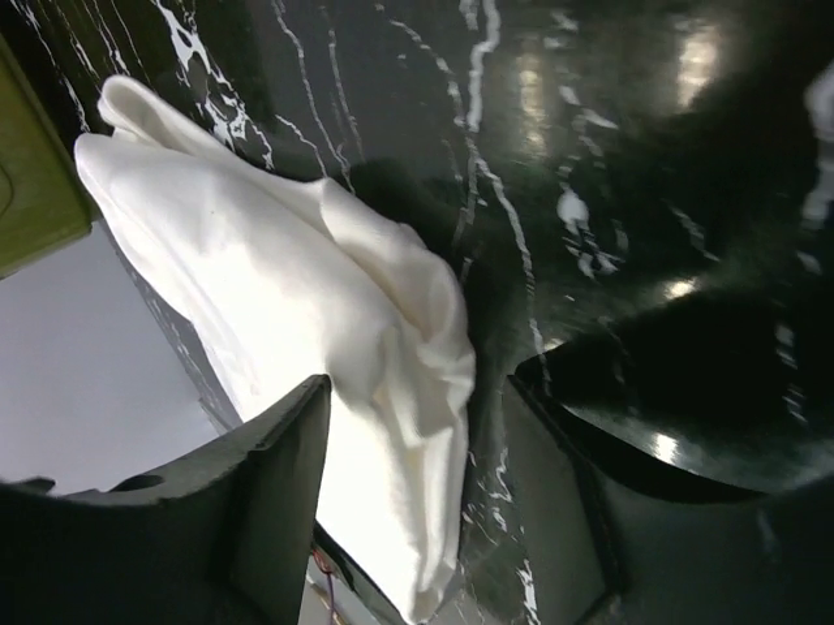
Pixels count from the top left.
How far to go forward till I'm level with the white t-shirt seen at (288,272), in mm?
30 mm
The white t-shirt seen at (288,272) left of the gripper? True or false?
true
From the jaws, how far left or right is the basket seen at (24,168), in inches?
12.2 in left
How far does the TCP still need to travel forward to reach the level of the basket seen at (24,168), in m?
0.264 m
